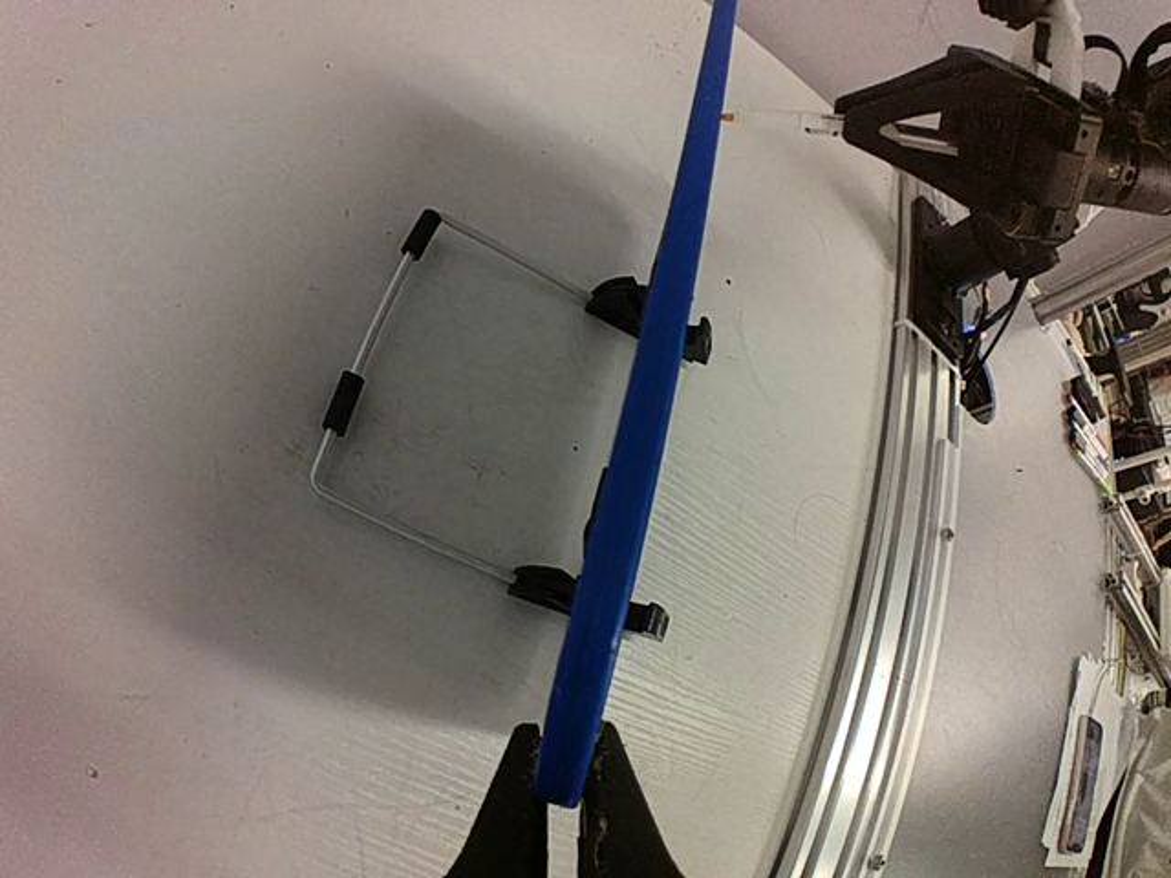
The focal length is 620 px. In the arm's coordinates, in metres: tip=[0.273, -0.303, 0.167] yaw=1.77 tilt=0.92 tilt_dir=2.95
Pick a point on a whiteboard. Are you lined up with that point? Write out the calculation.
Whiteboard: at (644, 414)
Going straight down, the gripper lands at: (394, 691)
Error right in the image ~ -0.011 m (as if seen from straight overhead; perspective puts the point's pixel right of the landing spot)
Error up in the image ~ 0.040 m
Image right, in the arm's axes = (cos(yaw), sin(yaw)) = (cos(1.77), sin(1.77)) = (-0.198, 0.980)
Image up, in the arm's axes = (-sin(yaw), cos(yaw)) = (-0.980, -0.198)
Move = error right * image right + error up * image up = -0.011 * (-0.198, 0.980) + 0.040 * (-0.980, -0.198) = (-0.037, -0.019) m
Goal = tip + move = (0.273, -0.303) + (-0.037, -0.019) = (0.236, -0.322) m
Distance to move = sqrt((-0.037)**2 + (-0.019)**2) = 0.042 m
Lined up (within 0.02 m)? 0.042 >= 0.02, so no
